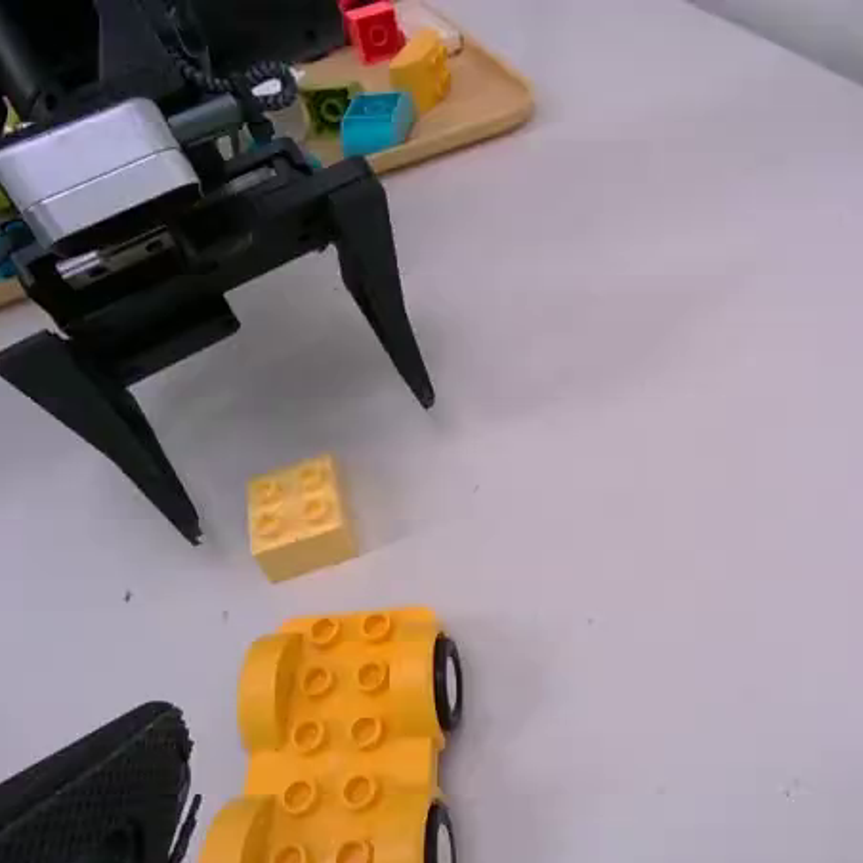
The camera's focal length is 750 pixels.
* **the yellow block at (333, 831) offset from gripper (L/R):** 2.1 inches left
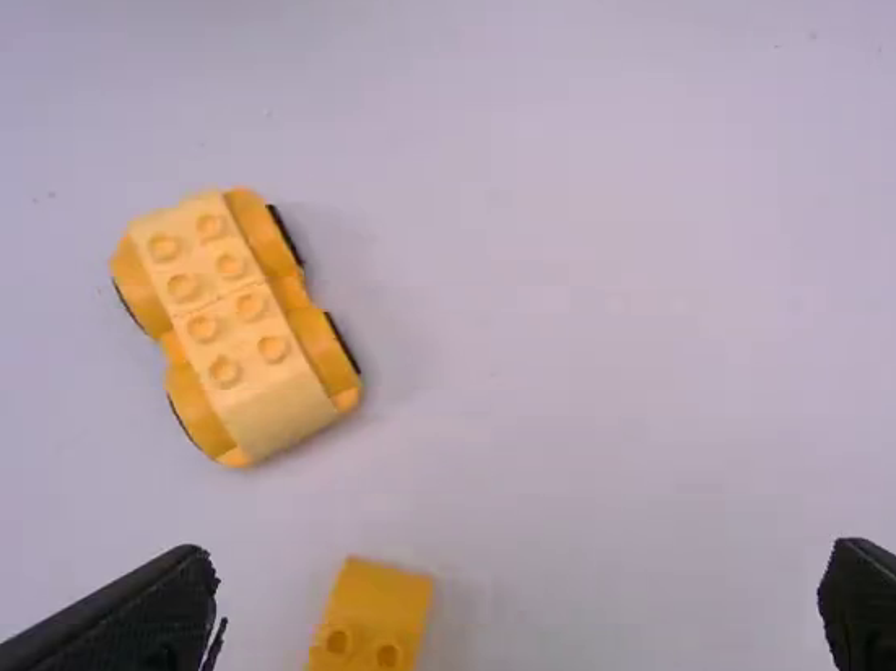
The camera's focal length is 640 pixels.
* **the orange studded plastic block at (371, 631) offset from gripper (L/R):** 1.9 inches left
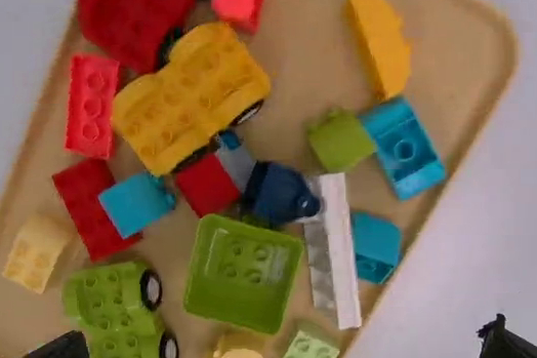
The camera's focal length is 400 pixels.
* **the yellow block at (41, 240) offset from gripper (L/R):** 6.6 inches left
